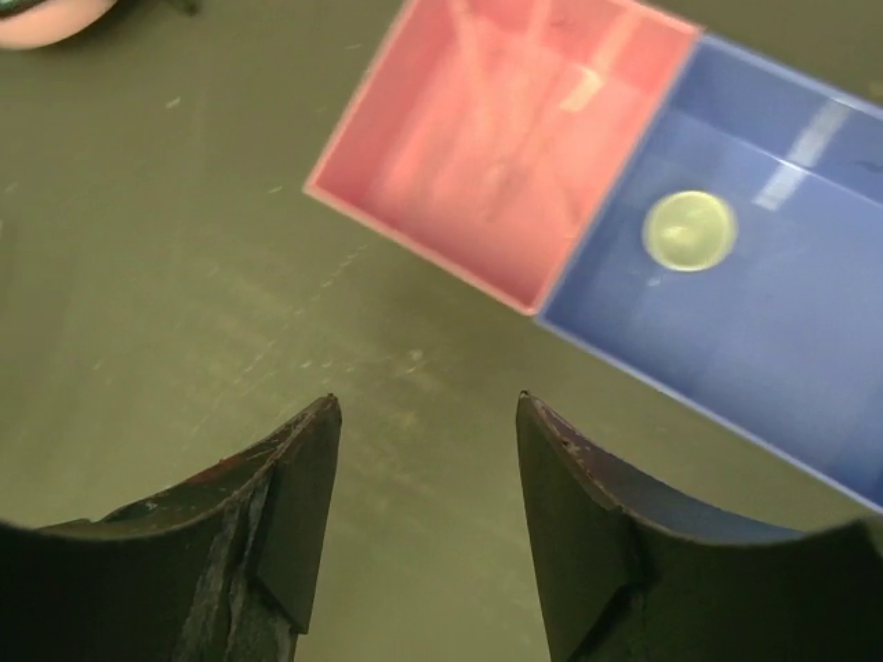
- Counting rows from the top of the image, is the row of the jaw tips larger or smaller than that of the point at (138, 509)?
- The row number is smaller for the jaw tips.
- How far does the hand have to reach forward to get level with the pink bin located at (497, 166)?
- The pink bin located at (497, 166): 0.236 m.
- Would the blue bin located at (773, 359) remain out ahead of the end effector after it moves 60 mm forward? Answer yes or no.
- Yes
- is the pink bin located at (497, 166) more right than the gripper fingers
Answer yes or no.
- Yes
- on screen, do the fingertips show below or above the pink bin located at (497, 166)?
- The fingertips appear below the pink bin located at (497, 166) in the image.
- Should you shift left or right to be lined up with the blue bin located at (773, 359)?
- Right, as far as I can tell.
